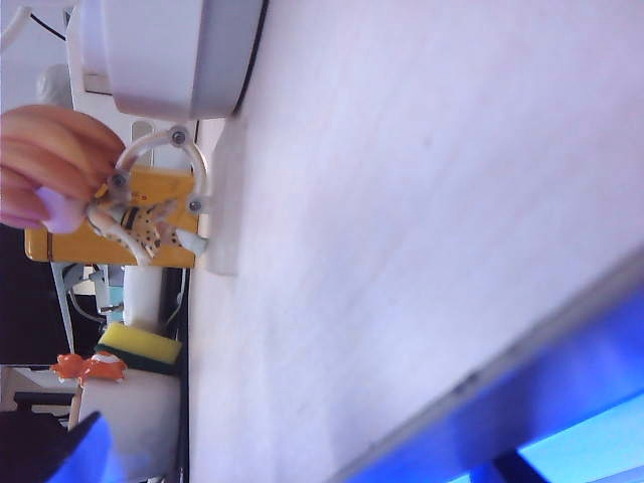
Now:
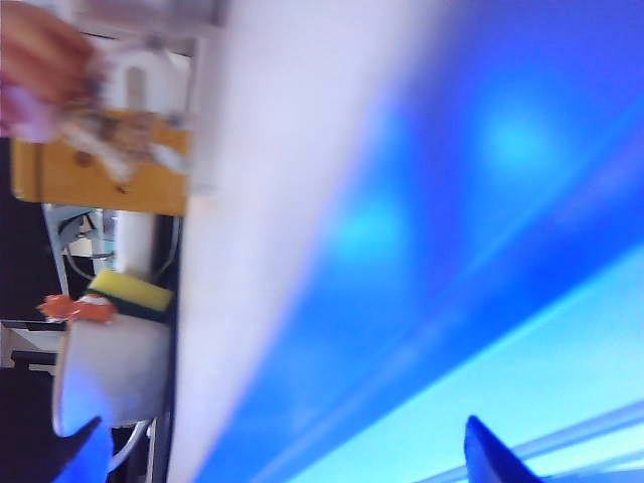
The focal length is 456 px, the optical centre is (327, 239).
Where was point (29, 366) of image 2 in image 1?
[32, 408]
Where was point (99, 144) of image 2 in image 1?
[122, 235]
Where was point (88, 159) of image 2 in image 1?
hidden
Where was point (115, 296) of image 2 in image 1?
[124, 350]
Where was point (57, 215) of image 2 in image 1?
[62, 261]
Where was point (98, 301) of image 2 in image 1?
[108, 359]
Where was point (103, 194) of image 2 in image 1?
[113, 253]
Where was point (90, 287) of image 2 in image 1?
[99, 342]
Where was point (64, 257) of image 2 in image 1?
[68, 298]
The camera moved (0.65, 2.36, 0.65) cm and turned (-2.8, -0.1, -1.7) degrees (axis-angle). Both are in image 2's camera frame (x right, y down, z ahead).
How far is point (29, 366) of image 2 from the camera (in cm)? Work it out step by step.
Match in image 1: (32, 408)
Lens distortion: small
Corrected for the turn = (32, 408) rotated by (2.8, 0.1, 1.7) degrees = (33, 374)
Shift in y = 374 - 366 = 8 px, too small to triangulate
Depth by eye ≈ 123.1 cm
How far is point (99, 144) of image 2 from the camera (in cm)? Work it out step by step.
Match in image 1: (122, 235)
Lens distortion: small
Corrected for the turn = (122, 235) rotated by (2.8, 0.1, 1.7) degrees = (123, 207)
Shift in y = 207 - 144 = 63 px
Pixels from centre = 207 - 239 = -32 px
Depth = (focal length · move down - pixels from centre · move ahead) / shift = (456 · 2.36 - (-32) · 0.65) / 63 = (1076.16 - (-20.8)) / 63 = 1096.96 / 63 = 17.4 cm
